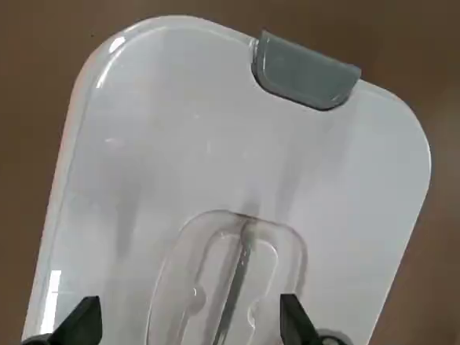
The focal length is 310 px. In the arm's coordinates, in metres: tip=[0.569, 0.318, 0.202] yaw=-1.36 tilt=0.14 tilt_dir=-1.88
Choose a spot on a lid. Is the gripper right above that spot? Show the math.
Lid: at (195, 176)
Where the gripper would land: (189, 266)
Offset right in the image ≈ 0.004 m
Offset up in the image ≈ 0.057 m
Image right, in the arm's axes = (cos(yaw), sin(yaw)) = (cos(-1.36), sin(-1.36)) = (0.209, -0.978)
Image up, in the arm's axes = (-sin(yaw), cos(yaw)) = (0.978, 0.209)
Move = offset right × image right + offset up × image up = 0.004 × (0.209, -0.978) + 0.057 × (0.978, 0.209) = (0.057, 0.008) m
Target = tip + move = (0.569, 0.318) + (0.057, 0.008) = (0.626, 0.326) m
Distance to move = √(0.057² + 0.008²) = 0.058 m
Lined up (within 0.02 m)? 0.058 ≥ 0.02, so no
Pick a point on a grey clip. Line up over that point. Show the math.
Grey clip: at (291, 71)
Where the gripper would land: (189, 266)
Offset right in the image ≈ 0.061 m
Offset up in the image ≈ 0.117 m
Image right, in the arm's axes = (cos(yaw), sin(yaw)) = (cos(-1.36), sin(-1.36)) = (0.209, -0.978)
Image up, in the arm's axes = (-sin(yaw), cos(yaw)) = (0.978, 0.209)
Move = offset right × image right + offset up × image up = 0.061 × (0.209, -0.978) + 0.117 × (0.978, 0.209) = (0.127, -0.035) m
Target = tip + move = (0.569, 0.318) + (0.127, -0.035) = (0.696, 0.283) m
Distance to move = √(0.127² + (-0.035)²) = 0.132 m
Lined up to begin with (within 0.02 m)? 0.132 ≥ 0.02, so no
